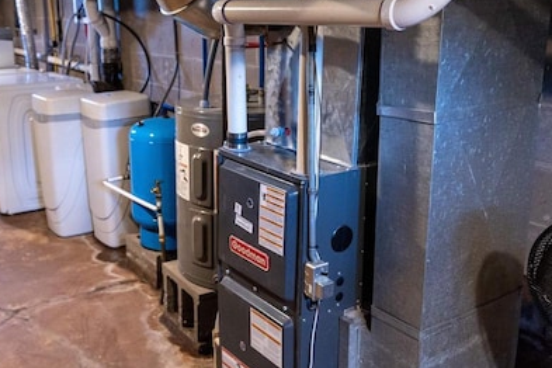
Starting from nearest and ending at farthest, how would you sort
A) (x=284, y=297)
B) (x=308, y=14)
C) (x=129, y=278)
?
(x=308, y=14), (x=284, y=297), (x=129, y=278)

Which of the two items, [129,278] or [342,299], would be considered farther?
[129,278]

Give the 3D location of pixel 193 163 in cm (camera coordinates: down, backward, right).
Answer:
(-8, -244, -34)

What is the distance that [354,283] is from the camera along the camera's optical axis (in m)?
1.72

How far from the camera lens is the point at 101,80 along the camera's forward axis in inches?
157

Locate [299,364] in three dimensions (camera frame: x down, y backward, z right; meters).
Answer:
(0.50, -1.67, 0.06)

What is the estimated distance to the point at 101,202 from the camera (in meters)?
3.54

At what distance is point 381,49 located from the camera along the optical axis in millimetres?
1519

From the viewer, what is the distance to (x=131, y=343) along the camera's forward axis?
2.64 meters

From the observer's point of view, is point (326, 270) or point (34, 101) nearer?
point (326, 270)

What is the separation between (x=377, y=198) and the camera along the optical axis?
1.62 m

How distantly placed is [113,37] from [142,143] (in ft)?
4.22

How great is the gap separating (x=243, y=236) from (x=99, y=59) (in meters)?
2.84

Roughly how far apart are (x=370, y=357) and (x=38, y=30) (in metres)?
4.82

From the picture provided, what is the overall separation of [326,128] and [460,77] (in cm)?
36

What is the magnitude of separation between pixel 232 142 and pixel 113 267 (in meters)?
1.89

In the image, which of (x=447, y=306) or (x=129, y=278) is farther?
(x=129, y=278)

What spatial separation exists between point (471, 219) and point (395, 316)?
1.08 feet

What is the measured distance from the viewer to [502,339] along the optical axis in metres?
1.86

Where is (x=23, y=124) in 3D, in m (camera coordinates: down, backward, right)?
(-0.41, -3.92, -1.72)

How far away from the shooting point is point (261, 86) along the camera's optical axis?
8.30 feet

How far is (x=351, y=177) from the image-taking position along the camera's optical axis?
63.2 inches

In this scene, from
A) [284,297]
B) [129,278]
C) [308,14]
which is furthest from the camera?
[129,278]
